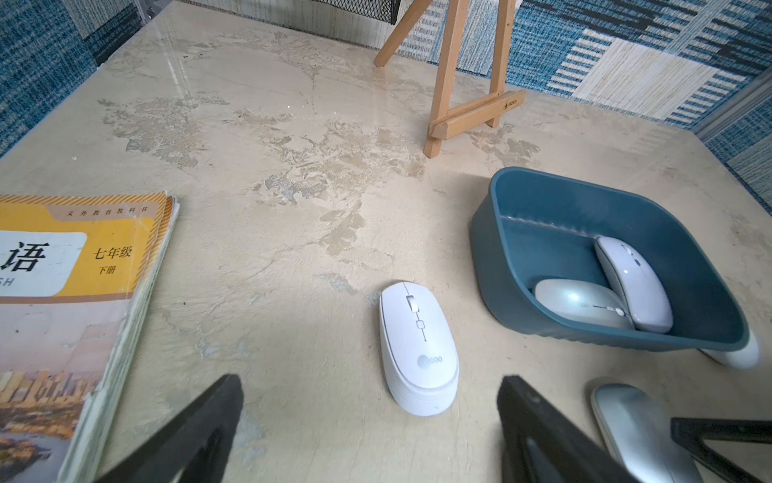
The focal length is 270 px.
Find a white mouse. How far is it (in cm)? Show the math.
Location: (419, 354)
Edges: (382, 354), (453, 342)
Apparent span = sqrt((453 - 382)^2 + (354 - 342)^2) = 72 px
Real span: about 5.7 cm
Distance from the camera = focal length * real span / apparent span = 270 * 5.7 / 72 = 21.4 cm
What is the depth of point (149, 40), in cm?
37.2
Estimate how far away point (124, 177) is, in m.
0.26
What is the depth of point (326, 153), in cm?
33.0
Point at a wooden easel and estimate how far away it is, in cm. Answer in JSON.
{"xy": [454, 121], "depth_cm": 32.0}
